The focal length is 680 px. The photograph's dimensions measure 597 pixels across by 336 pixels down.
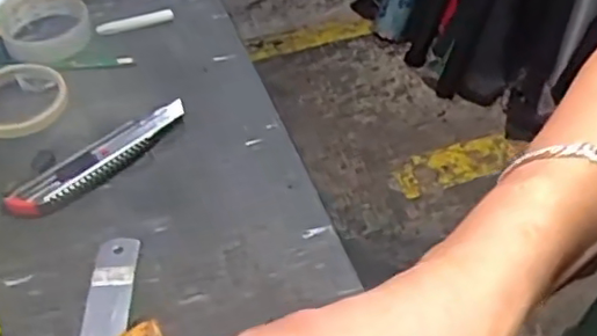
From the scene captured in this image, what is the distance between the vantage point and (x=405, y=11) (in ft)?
7.05

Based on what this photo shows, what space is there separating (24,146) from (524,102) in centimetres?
166.3

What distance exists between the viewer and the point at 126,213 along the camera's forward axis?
53.9 cm

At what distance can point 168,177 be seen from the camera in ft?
1.87

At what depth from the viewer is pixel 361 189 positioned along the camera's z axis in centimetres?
177.9

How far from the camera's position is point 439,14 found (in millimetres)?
2122

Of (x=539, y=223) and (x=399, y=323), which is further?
(x=539, y=223)

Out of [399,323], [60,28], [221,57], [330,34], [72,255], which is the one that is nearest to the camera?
[399,323]

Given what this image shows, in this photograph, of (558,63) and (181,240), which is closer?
(181,240)

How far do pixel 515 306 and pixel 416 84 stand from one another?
188.9 cm

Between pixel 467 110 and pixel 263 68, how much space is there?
688 millimetres

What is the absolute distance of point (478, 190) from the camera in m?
1.81

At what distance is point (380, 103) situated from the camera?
6.649ft

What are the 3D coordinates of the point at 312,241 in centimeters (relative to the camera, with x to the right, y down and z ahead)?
(1.0, 5.5, 51.2)

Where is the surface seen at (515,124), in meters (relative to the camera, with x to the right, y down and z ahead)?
(0.621, -0.125, 1.948)

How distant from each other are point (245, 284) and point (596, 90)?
278 mm

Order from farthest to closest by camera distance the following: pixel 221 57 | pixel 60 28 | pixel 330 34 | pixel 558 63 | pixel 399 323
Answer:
1. pixel 330 34
2. pixel 558 63
3. pixel 60 28
4. pixel 221 57
5. pixel 399 323

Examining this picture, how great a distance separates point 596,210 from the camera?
0.897ft

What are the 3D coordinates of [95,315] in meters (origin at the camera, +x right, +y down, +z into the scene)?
(-0.142, 0.103, 0.476)

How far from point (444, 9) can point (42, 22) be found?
157.1 centimetres

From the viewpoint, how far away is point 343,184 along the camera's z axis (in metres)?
1.80

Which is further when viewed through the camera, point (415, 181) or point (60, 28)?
point (415, 181)

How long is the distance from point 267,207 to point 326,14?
6.359 ft
